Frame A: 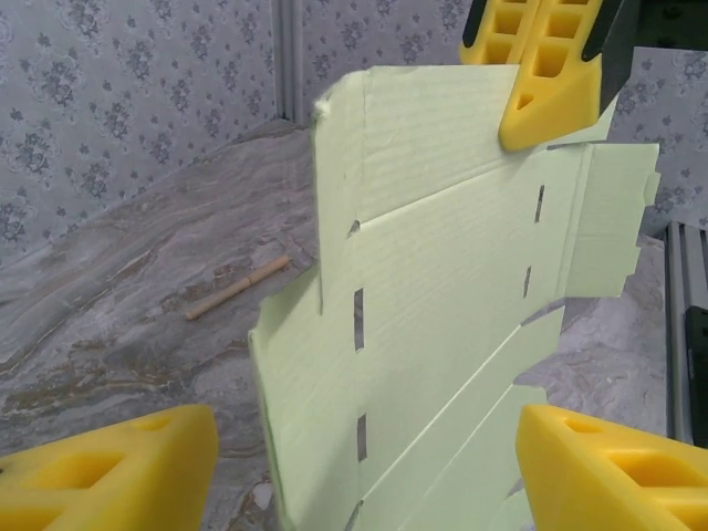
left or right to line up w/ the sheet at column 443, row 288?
Pretty sure it's right.
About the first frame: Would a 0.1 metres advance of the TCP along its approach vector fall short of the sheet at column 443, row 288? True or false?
False
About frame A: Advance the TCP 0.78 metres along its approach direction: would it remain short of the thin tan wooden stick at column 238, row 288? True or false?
False
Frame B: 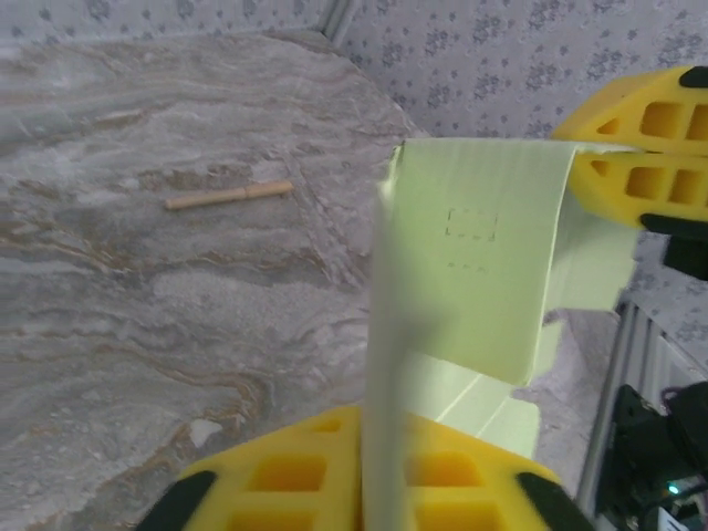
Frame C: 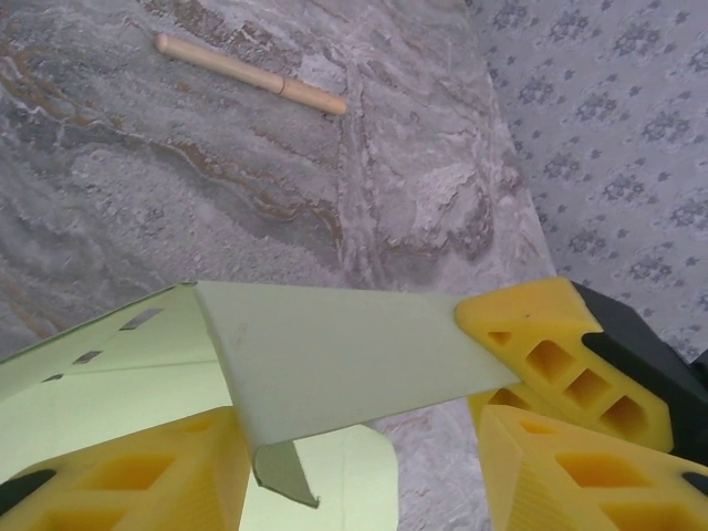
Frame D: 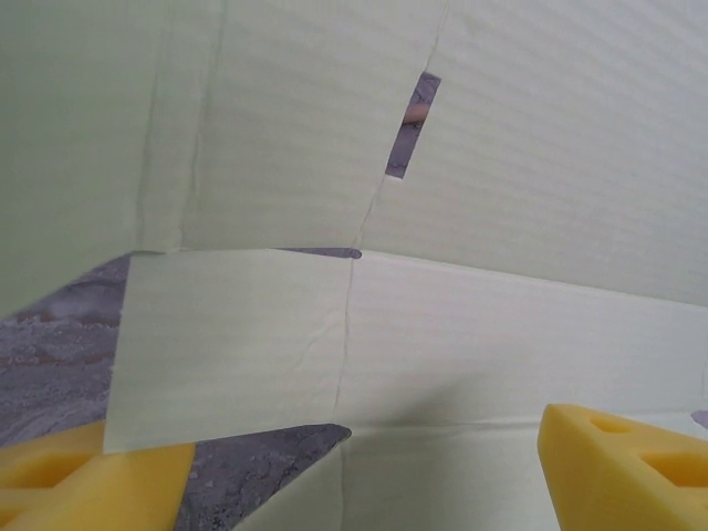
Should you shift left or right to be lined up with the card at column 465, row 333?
Looks like right.
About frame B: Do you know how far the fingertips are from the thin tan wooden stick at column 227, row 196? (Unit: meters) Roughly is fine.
Something like 0.38 metres.
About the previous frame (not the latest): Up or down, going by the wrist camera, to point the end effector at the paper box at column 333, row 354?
It has to go up to point at the paper box at column 333, row 354.
